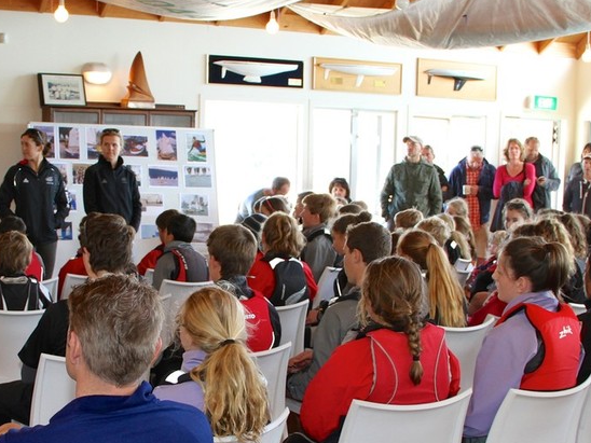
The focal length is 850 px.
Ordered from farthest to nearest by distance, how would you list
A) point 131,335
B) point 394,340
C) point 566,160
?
point 566,160 > point 394,340 > point 131,335

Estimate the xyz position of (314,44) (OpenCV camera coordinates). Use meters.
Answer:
(0.24, -2.25, 10.85)

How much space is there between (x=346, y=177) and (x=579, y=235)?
6.64m

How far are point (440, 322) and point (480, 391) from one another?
1.43ft

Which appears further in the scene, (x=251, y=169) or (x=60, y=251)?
(x=251, y=169)

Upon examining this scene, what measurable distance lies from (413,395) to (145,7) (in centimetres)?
540

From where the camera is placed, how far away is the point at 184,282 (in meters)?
4.46

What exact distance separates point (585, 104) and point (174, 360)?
36.3 ft

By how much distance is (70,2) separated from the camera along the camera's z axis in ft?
31.1

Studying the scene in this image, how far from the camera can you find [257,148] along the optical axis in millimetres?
10980

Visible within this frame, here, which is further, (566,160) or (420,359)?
(566,160)

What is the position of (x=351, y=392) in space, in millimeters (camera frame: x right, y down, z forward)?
(179, 553, 2713)

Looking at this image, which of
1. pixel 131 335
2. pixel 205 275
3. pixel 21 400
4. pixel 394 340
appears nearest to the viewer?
pixel 131 335

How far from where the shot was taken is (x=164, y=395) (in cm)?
244

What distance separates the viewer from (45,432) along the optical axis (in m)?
1.62

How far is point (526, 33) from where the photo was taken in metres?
6.92

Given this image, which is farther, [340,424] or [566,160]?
[566,160]

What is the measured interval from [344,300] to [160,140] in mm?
6113

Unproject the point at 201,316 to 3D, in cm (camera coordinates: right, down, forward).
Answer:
(-28, 28, 251)

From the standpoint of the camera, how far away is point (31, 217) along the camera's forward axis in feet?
23.0

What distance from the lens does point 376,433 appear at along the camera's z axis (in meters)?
2.52

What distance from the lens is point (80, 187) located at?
8.87 m

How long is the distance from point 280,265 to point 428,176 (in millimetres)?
5488
